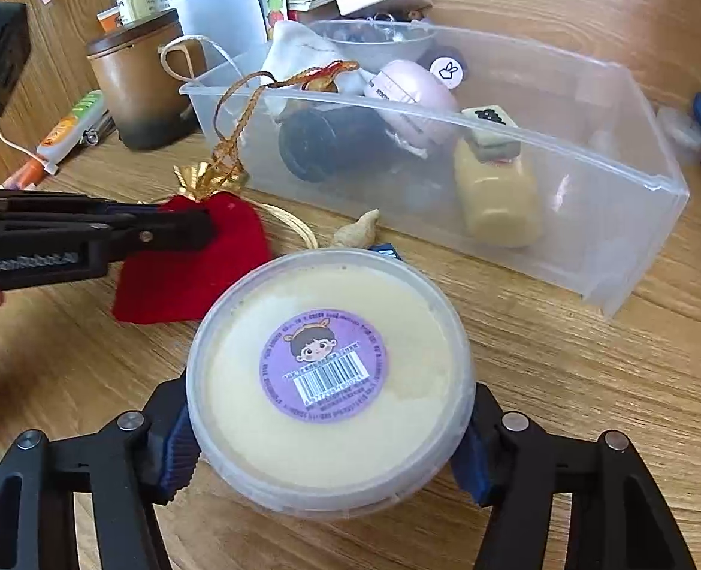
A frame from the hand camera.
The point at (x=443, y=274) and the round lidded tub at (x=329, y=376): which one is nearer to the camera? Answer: The round lidded tub at (x=329, y=376).
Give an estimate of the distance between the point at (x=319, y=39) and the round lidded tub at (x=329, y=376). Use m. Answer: ~0.256 meters.
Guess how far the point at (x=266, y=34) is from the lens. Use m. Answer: ~0.281 meters.
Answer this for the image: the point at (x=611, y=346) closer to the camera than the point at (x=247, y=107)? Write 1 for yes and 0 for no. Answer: 1
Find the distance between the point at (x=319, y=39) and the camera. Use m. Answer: ~0.233 meters.
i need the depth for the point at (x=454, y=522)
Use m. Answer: ~0.106 meters.
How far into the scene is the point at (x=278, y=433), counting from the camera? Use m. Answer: ~0.073 meters.
